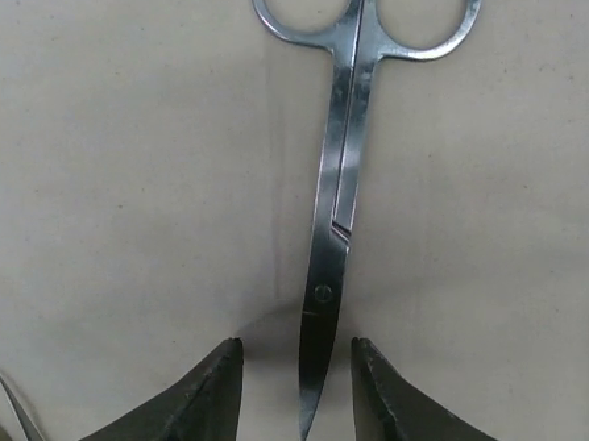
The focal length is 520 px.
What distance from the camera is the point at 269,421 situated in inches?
6.44

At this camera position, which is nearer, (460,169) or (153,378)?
(460,169)

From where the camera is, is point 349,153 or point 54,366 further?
point 54,366

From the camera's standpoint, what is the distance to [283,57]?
13.0 centimetres

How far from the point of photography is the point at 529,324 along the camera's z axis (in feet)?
0.465

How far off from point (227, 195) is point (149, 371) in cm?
6.5

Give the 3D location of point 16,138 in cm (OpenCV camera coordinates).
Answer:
(-7.6, -2.2, 14.6)

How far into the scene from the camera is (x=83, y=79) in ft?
0.454

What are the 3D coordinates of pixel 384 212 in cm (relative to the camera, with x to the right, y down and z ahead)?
(2.4, -0.2, 13.8)

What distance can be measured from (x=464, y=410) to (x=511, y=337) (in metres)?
0.029

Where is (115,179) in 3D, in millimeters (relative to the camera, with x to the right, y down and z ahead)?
(-49, -11, 145)

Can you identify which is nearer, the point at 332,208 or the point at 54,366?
the point at 332,208

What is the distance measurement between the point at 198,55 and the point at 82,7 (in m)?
0.030

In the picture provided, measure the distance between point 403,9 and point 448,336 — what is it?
0.089 m

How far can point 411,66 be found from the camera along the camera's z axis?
12.6 cm

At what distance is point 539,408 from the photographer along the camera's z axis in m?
0.149

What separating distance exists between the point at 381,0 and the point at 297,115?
0.033 metres

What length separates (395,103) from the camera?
0.425ft

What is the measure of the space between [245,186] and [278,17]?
4.3 cm

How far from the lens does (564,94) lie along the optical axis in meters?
0.123

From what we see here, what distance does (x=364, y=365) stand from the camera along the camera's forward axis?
11.5 cm
